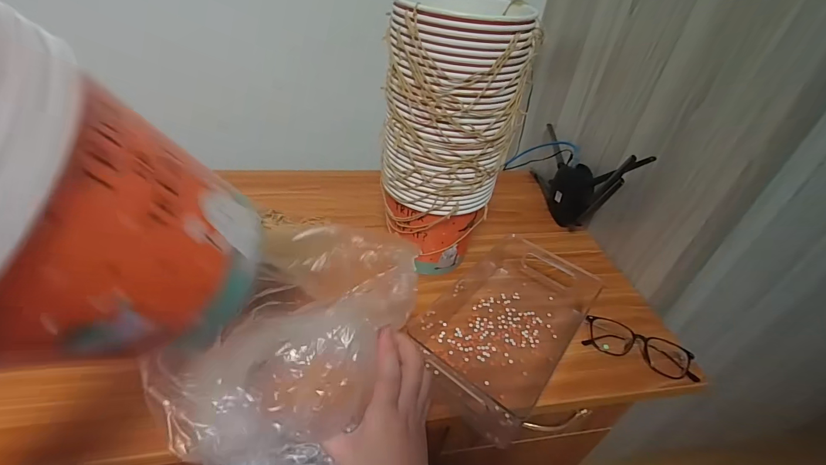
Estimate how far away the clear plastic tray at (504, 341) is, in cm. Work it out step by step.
Endpoints: (544, 249), (452, 408)
Real size ≈ 25.2 cm
Size in the image = √((544 - 452)² + (408 - 249)²) = 184 px
Focal length ≈ 370 px
Distance from the camera = focal length · real size / size in the image = 370 · 25.2 / 184 = 50.7 cm
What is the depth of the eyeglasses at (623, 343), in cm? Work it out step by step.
Endpoints: (588, 333), (699, 377)
Real size ≈ 16.4 cm
Size in the image = √((699 - 588)² + (377 - 333)²) = 119 px
Distance from the camera = focal length · real size / size in the image = 370 · 16.4 / 119 = 51.0 cm
